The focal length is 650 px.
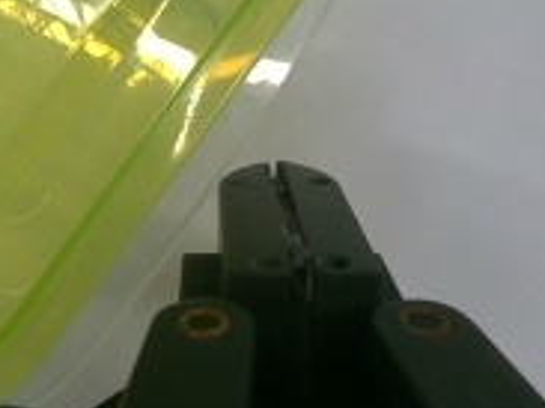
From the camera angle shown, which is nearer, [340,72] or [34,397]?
[34,397]

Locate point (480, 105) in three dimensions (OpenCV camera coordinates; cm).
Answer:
(4.8, -2.3, 15.4)

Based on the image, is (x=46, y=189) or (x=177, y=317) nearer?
(x=177, y=317)

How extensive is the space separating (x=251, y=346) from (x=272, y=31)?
9.3cm

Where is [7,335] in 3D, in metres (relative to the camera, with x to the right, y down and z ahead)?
(-0.054, 0.027, 0.129)

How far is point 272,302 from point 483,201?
8.8cm

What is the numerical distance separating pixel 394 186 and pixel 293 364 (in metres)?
0.079

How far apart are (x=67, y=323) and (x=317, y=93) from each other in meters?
0.076

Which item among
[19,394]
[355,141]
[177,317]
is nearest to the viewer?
[177,317]

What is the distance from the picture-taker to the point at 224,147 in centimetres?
13.9

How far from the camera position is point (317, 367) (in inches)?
3.10

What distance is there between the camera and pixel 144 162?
13.7 cm

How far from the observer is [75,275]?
5.26 inches

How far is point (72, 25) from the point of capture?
0.461 feet

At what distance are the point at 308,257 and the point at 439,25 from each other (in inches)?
3.79

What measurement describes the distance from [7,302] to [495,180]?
111 mm

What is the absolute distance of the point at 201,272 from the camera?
0.089 meters

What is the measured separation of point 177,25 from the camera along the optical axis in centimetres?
14.1

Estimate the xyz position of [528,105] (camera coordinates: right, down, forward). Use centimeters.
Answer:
(5.9, -2.3, 15.5)

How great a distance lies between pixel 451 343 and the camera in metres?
0.070

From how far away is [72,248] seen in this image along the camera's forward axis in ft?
0.440

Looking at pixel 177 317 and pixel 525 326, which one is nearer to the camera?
pixel 177 317

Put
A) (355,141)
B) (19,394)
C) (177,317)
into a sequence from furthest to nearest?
(355,141), (19,394), (177,317)
